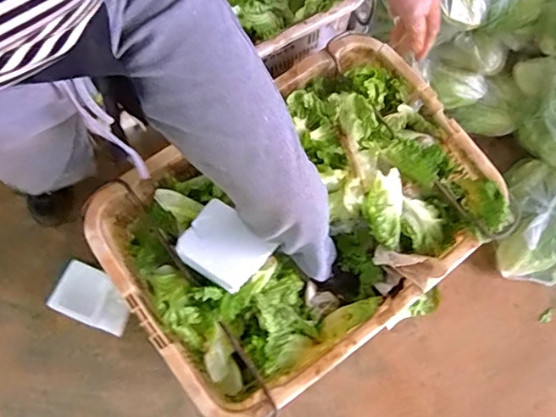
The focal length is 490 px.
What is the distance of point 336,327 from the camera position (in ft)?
2.973

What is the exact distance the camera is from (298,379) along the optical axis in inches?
31.22

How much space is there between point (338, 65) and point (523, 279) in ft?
2.253

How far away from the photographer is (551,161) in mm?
1144

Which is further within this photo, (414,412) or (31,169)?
(414,412)

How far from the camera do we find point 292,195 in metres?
0.543

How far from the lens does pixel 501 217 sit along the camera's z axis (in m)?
0.851

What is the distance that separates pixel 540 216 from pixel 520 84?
1.144ft

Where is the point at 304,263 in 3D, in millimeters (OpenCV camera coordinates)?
(48, 94, 841)

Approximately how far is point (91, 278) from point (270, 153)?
785 millimetres

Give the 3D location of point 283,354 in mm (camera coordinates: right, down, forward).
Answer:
(11, 243, 822)

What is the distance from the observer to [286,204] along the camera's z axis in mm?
550

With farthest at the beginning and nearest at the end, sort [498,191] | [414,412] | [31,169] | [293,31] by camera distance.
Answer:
[414,412] > [293,31] > [498,191] > [31,169]

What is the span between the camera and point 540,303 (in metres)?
1.156

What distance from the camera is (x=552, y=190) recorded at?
3.627 feet

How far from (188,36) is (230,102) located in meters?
0.073

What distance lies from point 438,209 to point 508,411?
533 mm

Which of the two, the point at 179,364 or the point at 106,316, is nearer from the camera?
the point at 179,364

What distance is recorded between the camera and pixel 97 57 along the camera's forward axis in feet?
1.420

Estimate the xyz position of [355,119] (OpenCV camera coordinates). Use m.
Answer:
(0.151, -0.171, 0.931)

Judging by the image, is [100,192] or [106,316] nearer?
[100,192]

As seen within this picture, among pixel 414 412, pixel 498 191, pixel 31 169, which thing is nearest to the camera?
pixel 31 169

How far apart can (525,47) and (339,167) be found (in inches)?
27.04
